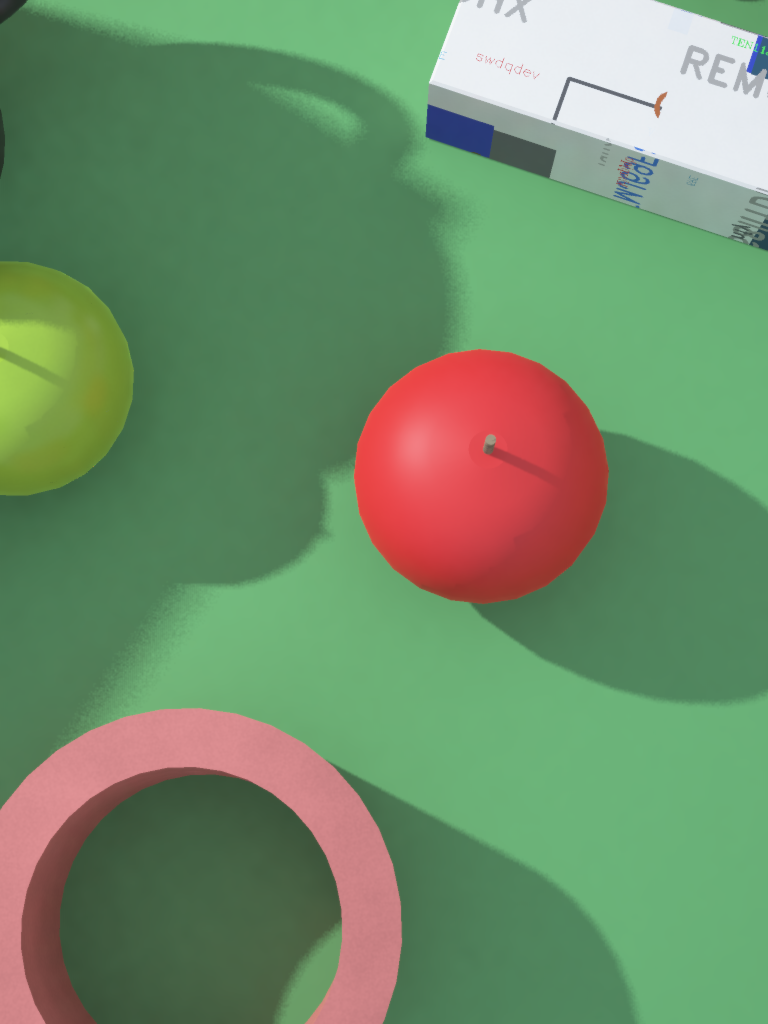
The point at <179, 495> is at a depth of 18.1 inches.
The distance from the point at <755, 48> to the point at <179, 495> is 7.8 inches.
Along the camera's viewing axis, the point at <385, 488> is 16.1 inches out.
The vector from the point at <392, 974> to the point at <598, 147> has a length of 8.8 inches.
